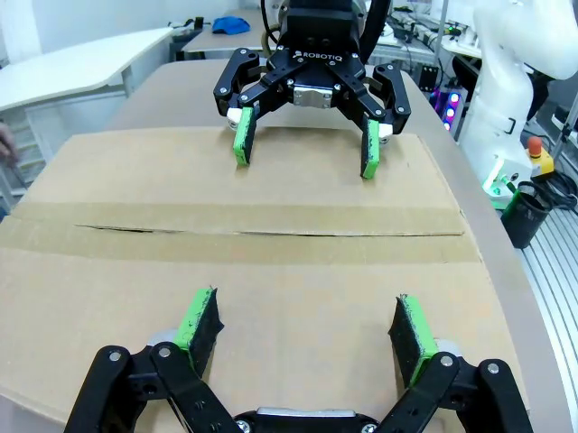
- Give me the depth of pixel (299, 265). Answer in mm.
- 171 mm.
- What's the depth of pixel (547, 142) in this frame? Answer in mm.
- 1535 mm.
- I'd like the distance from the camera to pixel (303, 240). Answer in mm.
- 181 mm.
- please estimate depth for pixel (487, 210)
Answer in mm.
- 362 mm.
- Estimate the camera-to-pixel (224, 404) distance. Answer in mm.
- 115 mm.
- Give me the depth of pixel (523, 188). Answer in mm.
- 523 mm.
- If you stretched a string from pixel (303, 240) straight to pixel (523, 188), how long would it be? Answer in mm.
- 569 mm.
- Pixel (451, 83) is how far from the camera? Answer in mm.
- 1805 mm.
